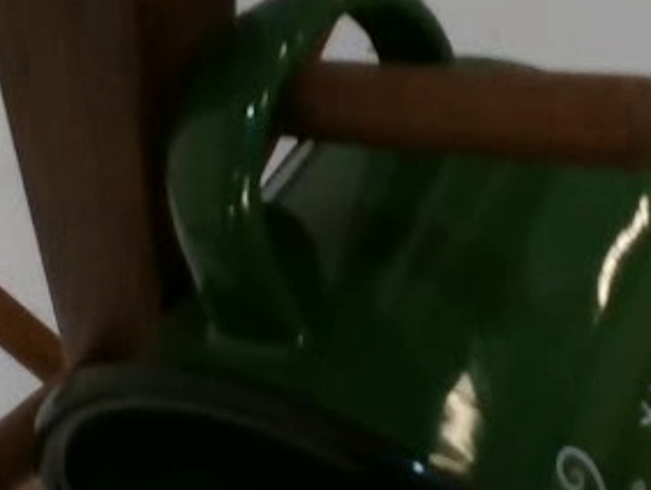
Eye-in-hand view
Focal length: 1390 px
The image puts pixel column 405, row 389 at a depth of 6.5 inches.
The image puts pixel column 51, row 91 at a depth of 6.7 inches.
Between pixel column 61, row 435 and the peg at column 469, row 112, the more distant from the lens is pixel column 61, row 435.
From the lens, pixel column 446, row 361 is about 6.6 inches away.
The z-distance from the camera to the green mug at column 515, row 361 is 6.7 inches.
